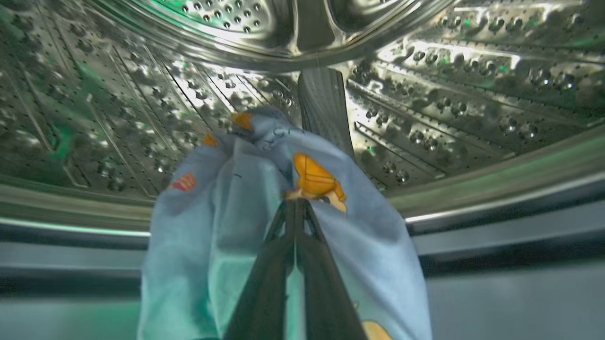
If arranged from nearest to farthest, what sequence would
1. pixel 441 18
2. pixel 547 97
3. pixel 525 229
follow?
pixel 525 229 < pixel 547 97 < pixel 441 18

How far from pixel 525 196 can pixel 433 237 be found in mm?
47

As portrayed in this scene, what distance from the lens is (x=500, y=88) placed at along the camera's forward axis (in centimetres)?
19.7

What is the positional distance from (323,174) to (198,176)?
0.216 feet

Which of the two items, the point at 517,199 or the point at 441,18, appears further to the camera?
the point at 441,18

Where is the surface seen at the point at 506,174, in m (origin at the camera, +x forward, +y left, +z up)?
(0.112, -0.102, -0.005)

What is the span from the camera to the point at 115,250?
0.119 meters

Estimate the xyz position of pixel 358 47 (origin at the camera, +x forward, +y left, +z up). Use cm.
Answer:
(31.5, -7.8, 16.2)

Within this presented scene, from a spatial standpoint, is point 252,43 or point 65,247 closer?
point 65,247

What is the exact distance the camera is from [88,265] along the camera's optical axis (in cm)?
10.9

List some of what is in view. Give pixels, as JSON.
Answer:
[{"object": "steel drum", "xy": [142, 94]}]

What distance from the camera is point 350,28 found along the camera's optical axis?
31.0cm

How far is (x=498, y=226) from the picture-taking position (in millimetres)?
109

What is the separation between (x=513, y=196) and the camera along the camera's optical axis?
0.343 ft

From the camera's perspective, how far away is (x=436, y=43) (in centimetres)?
25.3

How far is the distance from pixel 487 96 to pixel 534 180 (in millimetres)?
137

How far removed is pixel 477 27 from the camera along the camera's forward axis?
0.222 metres
